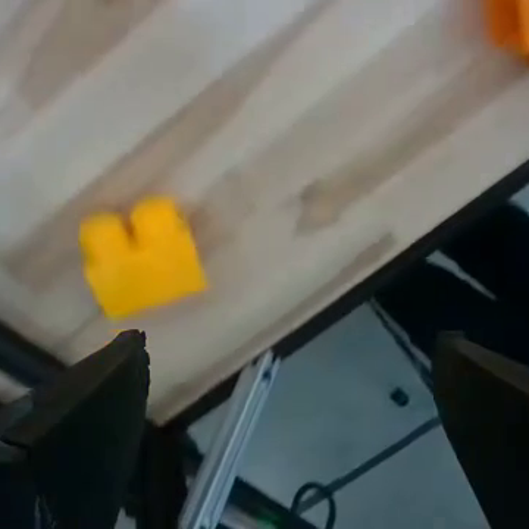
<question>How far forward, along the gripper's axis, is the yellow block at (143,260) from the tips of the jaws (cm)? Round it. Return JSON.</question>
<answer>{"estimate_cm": 16}</answer>
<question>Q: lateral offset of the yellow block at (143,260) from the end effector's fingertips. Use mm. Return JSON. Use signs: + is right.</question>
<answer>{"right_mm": -71}</answer>
